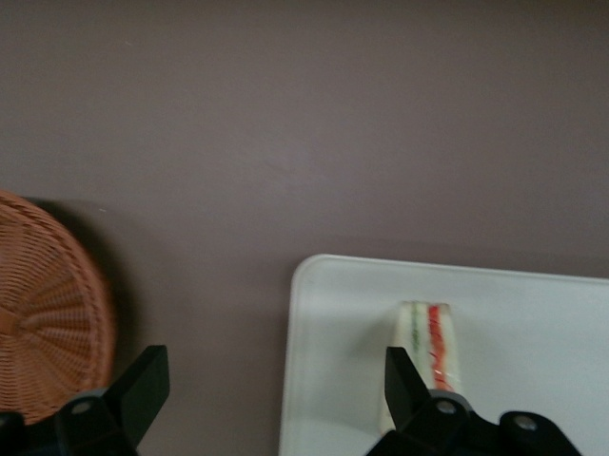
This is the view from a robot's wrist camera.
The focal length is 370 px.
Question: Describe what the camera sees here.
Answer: A plain grey-brown surface fills most of the view, with a round woven basket partly visible at the left edge. A white tray with rounded corners is at the lower right, holding a pale item with a red stripe and a green one. Black gripper parts reach in from the bottom of the photo.

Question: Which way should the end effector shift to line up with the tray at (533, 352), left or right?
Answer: Right

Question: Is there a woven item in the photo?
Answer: Yes, there is.

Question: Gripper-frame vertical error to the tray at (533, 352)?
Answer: 10.1 centimeters down

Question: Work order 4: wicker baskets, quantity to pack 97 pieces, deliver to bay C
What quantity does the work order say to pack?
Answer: 97 pieces

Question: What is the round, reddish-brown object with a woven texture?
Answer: A wicker basket.

